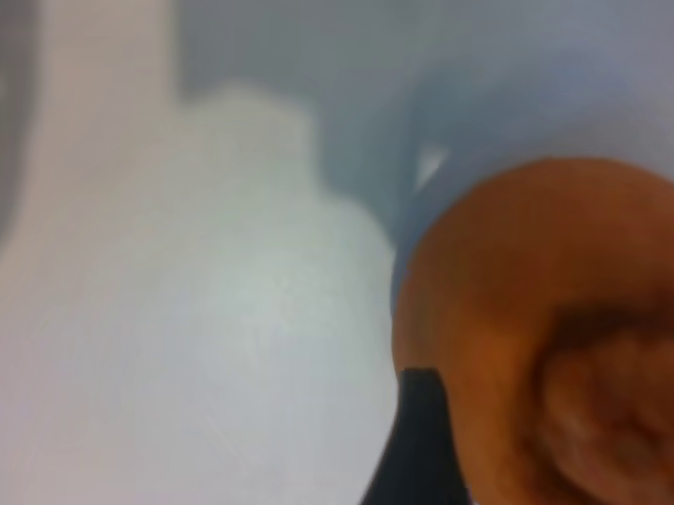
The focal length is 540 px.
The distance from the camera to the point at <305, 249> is nineteen centimetres.
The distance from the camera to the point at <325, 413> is twenty centimetres.
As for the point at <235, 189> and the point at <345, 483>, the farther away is the point at <345, 483>.
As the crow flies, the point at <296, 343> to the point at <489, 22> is twelve centimetres.
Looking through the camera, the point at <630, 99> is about seventeen centimetres away.
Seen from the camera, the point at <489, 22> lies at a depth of seventeen centimetres.
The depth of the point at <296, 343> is nineteen centimetres.
